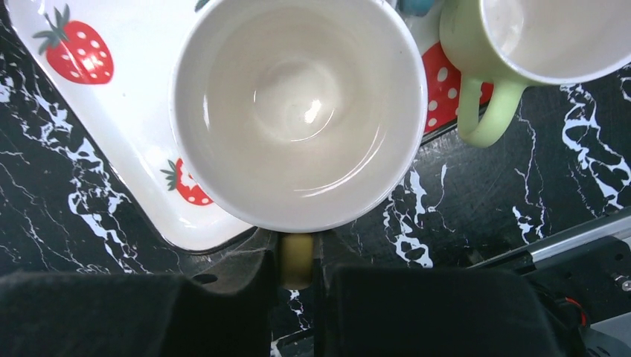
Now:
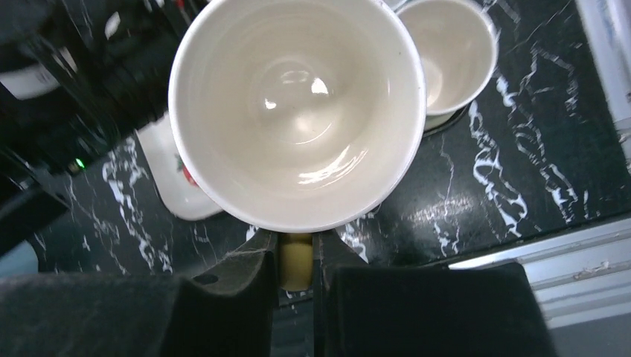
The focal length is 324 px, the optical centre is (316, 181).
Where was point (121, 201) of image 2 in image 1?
[103, 235]
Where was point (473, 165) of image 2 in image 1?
[562, 128]
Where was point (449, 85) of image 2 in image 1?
[541, 24]
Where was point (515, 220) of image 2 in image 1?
[616, 190]
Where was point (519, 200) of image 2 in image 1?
[621, 164]
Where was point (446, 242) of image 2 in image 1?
[528, 227]
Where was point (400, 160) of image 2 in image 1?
moved
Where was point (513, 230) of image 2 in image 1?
[613, 202]
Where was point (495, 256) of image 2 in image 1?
[589, 236]
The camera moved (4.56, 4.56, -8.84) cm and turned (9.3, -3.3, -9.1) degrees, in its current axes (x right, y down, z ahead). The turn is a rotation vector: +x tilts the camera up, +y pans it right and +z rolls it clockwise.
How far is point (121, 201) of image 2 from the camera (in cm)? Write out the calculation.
Same point in image 1: (103, 235)
Lens distortion: small
Without the rotation = (103, 235) rotated by (-9.3, 3.3, 9.1) degrees = (113, 254)
Disparity in y = 254 − 201 = 53 px
Pixels from centre = 254 − 181 = 73 px
Depth = (focal length × move down − pixels from centre × move ahead) / disparity = (324 × 4.56 − 73 × (-8.84)) / 53 = (1477.44 − (-645.32)) / 53 = 2122.76 / 53 = 40.1 cm
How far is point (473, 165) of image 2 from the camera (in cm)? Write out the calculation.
Same point in image 1: (562, 128)
Lens distortion: small
Without the rotation = (562, 128) rotated by (-9.3, 3.3, 9.1) degrees = (593, 222)
Disparity in x = 593 − 473 = 120 px
Pixels from centre = 593 − 316 = 277 px
Depth = (focal length × move right − pixels from centre × move ahead) / disparity = (324 × 4.56 − 277 × (-8.84)) / 120 = (1477.44 − (-2448.68)) / 120 = 3926.12 / 120 = 32.7 cm
